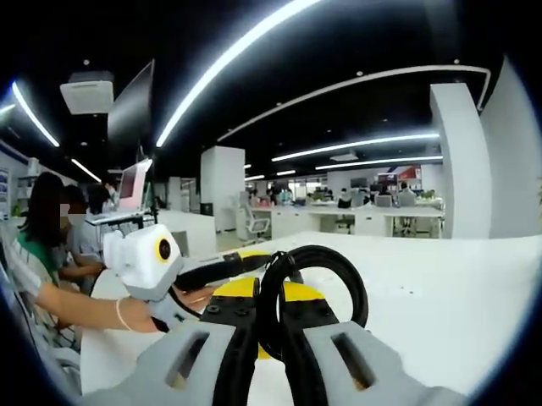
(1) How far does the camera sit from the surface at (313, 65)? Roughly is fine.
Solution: 193 cm
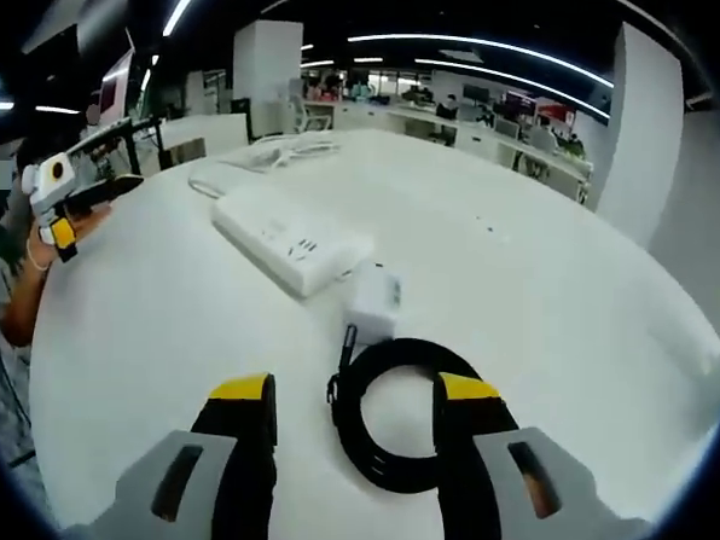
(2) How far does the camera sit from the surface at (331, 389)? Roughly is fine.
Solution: 13 cm
